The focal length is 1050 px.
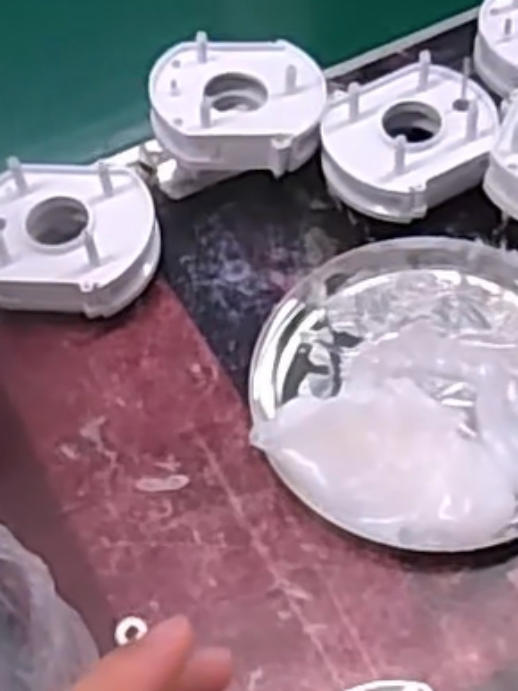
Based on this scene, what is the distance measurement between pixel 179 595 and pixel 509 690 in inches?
4.43

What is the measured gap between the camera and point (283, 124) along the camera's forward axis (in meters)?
0.431

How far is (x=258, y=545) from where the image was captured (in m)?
0.360

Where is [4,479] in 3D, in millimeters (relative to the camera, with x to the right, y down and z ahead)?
(-92, 49, 382)

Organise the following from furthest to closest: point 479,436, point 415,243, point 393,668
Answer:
point 415,243 > point 479,436 > point 393,668

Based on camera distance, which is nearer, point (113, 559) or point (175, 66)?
point (113, 559)

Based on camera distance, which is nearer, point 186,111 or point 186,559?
point 186,559

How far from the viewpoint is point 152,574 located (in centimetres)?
35.7

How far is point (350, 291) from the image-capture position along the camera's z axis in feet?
1.361

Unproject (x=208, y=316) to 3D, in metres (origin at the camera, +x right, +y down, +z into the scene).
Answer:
(-0.020, -0.011, 0.417)

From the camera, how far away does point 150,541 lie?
36.3cm

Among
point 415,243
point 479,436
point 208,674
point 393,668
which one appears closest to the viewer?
point 208,674

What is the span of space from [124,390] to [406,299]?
0.377ft

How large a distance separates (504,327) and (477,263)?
2.9 centimetres

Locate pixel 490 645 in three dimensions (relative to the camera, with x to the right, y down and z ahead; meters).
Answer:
(0.075, 0.098, 0.335)

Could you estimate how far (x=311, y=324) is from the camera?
40.8 cm

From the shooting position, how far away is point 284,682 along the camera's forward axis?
0.333m

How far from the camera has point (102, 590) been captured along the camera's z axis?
0.355 metres

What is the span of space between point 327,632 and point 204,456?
0.261 ft

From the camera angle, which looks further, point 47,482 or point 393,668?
point 47,482

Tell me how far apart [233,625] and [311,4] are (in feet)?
2.573

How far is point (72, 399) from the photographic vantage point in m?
0.397

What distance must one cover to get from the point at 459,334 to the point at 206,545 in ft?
0.418
